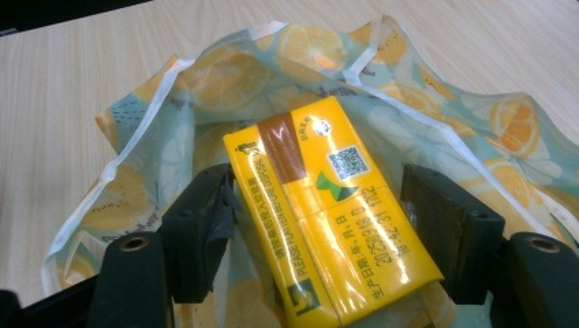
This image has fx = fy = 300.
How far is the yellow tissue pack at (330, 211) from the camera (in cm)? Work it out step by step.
True size ≈ 4.2 cm
Edges: (259, 241), (388, 188)
Size in pixels = √((388 − 259)² + (241 − 188)²) = 139 px
Distance from the camera = focal length × true size / size in pixels = 300 × 4.2 / 139 = 9.1 cm
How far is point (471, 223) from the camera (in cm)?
6.6
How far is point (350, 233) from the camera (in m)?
0.088
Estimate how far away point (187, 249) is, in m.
0.065
